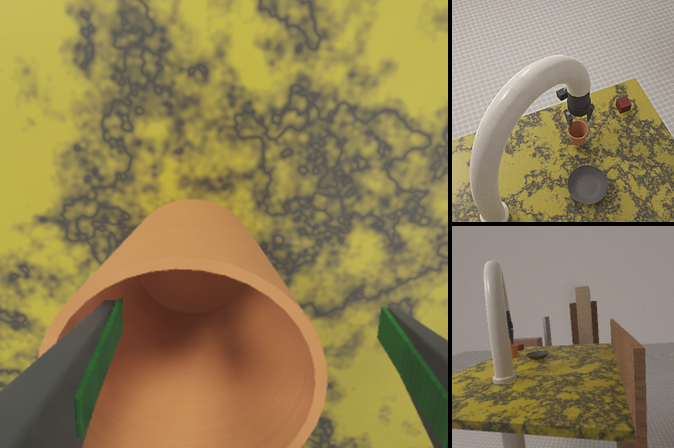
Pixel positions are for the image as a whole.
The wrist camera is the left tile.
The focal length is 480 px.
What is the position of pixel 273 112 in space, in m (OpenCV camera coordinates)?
(0.018, -0.040, 0.171)

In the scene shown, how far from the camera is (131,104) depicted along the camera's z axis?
16.9 cm

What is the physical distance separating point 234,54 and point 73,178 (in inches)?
2.93

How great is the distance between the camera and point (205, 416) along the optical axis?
15.1 cm

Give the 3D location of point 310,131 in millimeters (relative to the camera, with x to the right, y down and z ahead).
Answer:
(32, -34, 174)

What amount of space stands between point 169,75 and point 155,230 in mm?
62

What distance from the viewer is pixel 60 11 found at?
157mm

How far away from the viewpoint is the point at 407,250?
0.19 m

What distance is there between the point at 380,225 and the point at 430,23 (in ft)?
0.24

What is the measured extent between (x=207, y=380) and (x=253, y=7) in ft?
0.42

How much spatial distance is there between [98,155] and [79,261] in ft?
0.15

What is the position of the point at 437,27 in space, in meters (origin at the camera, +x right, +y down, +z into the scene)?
(0.073, -0.067, 0.163)

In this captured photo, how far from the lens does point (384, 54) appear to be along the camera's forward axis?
0.17 metres

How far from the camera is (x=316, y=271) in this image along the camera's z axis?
7.64 inches

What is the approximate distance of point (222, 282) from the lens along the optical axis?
19.0cm

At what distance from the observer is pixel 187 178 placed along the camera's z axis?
179 mm

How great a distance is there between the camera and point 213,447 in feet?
0.46
